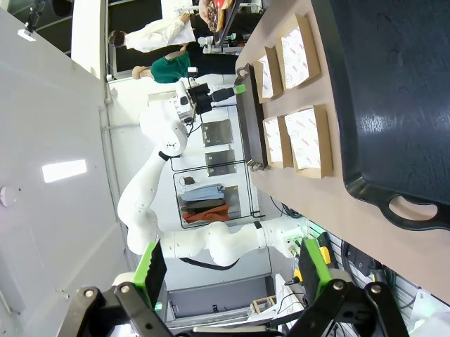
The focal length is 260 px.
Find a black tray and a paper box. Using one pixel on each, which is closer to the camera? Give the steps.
Black tray: at (254, 110), depth ~ 91.5 cm
Paper box: at (306, 124), depth ~ 49.9 cm
Compare the depths: 49.9 < 91.5
Answer: paper box
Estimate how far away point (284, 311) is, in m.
1.05
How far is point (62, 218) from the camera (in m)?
2.36
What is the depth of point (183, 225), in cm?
444.1
